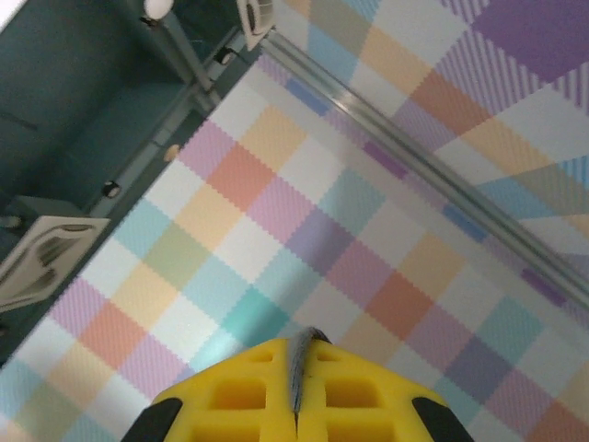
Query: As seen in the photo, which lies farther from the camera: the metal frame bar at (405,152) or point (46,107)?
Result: It would be point (46,107).
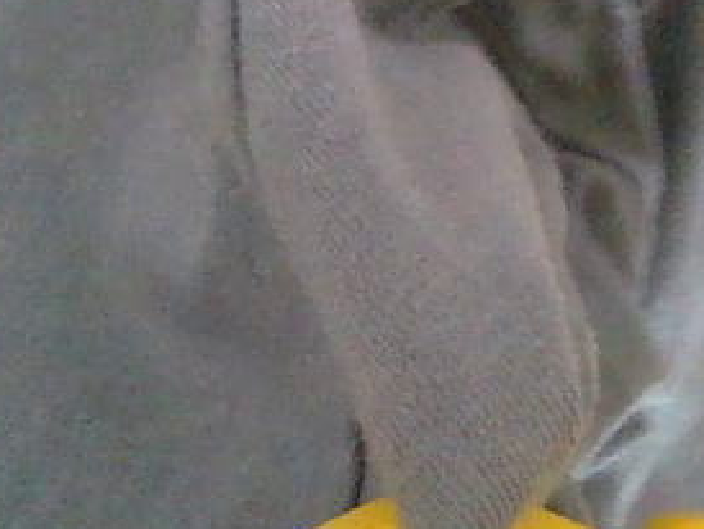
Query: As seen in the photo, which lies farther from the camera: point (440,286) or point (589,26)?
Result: It would be point (589,26).
